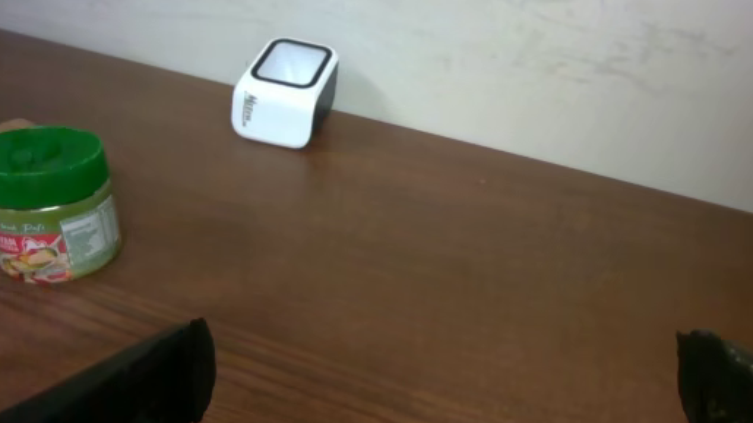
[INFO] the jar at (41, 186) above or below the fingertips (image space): above
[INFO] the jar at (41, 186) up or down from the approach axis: down
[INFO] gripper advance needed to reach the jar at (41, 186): 0.174 metres
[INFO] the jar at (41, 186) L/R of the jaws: left
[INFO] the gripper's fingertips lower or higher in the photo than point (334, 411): higher
